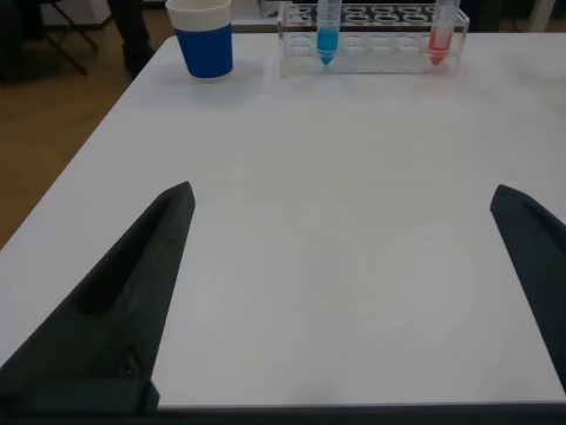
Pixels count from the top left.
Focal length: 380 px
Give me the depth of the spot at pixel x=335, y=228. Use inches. 12.0 inches
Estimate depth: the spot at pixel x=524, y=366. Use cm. 21.4 centimeters
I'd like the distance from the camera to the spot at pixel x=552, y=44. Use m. 0.558 meters
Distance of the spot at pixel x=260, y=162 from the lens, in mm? 376 millimeters
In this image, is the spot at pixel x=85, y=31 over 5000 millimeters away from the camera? no
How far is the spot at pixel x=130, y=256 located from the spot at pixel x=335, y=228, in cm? 22.6 centimeters
